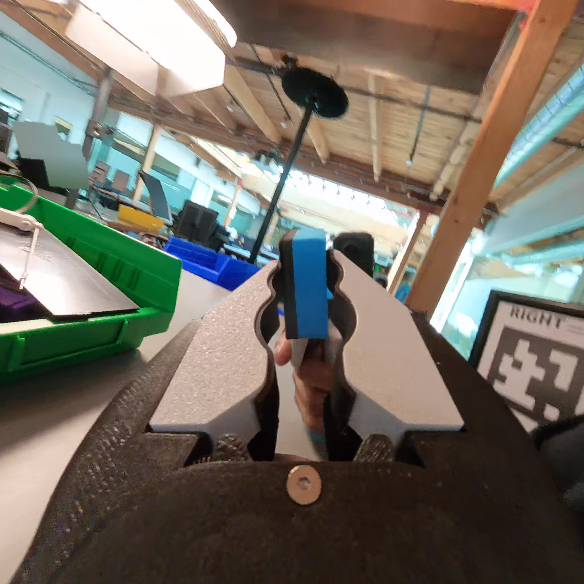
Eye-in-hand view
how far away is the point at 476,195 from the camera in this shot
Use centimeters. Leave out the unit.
157.6
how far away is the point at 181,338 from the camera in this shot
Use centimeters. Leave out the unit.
8.8
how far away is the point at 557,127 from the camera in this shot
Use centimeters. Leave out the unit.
206.0
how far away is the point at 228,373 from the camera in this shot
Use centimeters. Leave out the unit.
7.6
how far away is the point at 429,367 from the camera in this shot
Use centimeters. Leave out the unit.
7.5
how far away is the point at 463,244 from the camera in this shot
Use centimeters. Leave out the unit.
160.1
